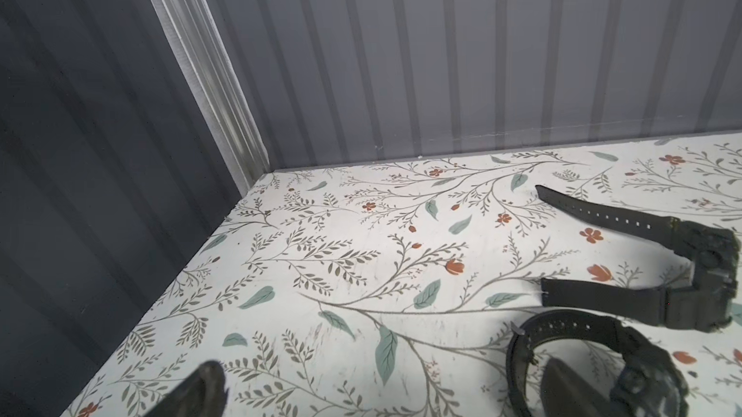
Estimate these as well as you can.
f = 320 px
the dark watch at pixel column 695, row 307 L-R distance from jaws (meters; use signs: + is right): 0.176
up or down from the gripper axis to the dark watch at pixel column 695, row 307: down
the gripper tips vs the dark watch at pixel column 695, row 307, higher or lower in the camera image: lower
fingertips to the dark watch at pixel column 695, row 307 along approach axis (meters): 0.071
